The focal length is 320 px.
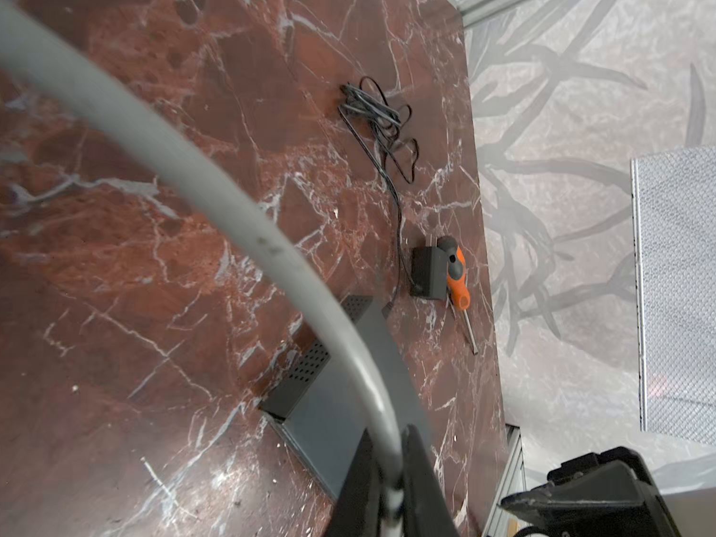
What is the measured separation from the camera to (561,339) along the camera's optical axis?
1.784 ft

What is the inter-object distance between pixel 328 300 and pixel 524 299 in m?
0.598

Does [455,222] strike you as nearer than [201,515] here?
No

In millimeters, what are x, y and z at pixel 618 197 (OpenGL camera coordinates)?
(401, 102, -449)

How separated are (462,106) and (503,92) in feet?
0.420

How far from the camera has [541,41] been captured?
466mm

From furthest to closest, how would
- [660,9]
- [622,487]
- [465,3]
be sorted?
1. [465,3]
2. [660,9]
3. [622,487]

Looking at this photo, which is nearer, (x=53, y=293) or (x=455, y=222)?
(x=53, y=293)

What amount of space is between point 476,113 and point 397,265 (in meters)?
0.390

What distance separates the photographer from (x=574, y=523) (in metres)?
0.190

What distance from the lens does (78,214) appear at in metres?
0.139

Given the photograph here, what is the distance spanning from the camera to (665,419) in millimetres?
385

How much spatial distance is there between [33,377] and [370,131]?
0.823 feet

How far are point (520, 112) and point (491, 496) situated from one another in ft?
1.933

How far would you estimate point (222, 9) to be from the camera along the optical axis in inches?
7.24

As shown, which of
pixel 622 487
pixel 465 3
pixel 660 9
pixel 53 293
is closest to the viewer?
pixel 53 293

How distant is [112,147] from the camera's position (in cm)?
14.7

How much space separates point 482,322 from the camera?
1.615 ft

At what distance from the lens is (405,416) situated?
0.882 feet

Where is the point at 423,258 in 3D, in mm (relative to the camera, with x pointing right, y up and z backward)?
(68, 9, -324)

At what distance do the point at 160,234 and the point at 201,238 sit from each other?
0.018 metres

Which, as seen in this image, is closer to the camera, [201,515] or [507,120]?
[201,515]

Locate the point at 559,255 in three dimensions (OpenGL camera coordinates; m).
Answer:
(0.347, 0.021, -0.517)
